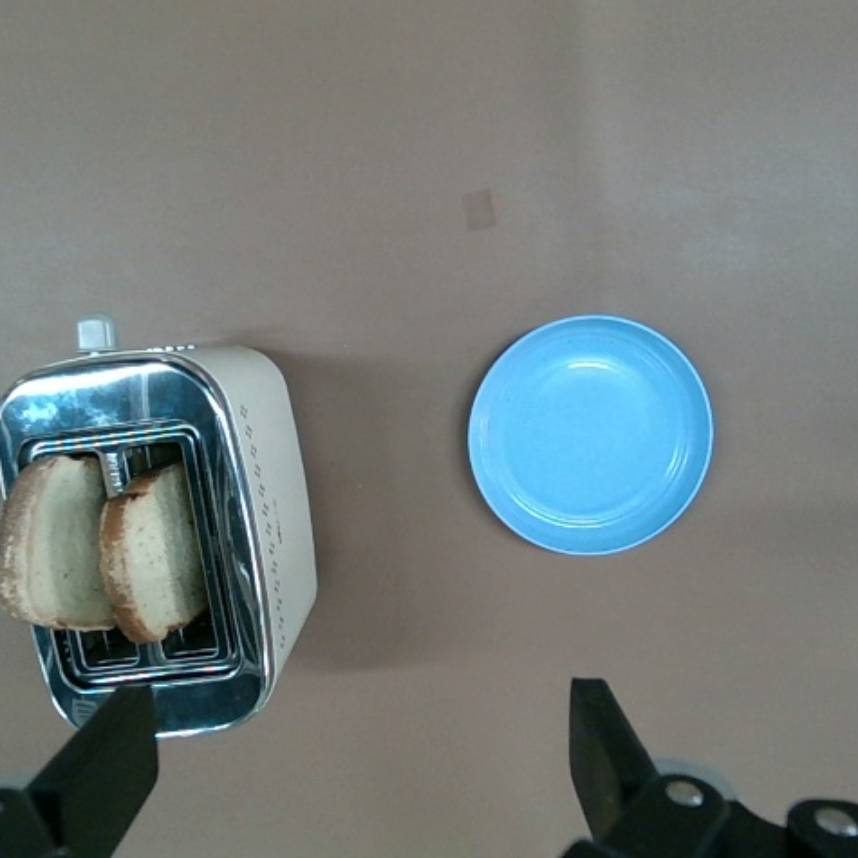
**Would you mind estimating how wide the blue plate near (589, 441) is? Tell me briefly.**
Looks like 198 mm.

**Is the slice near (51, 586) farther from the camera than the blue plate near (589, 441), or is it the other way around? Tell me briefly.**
The blue plate, it's more distant.

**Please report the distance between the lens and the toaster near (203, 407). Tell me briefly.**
Roughly 419 mm from the viewpoint.

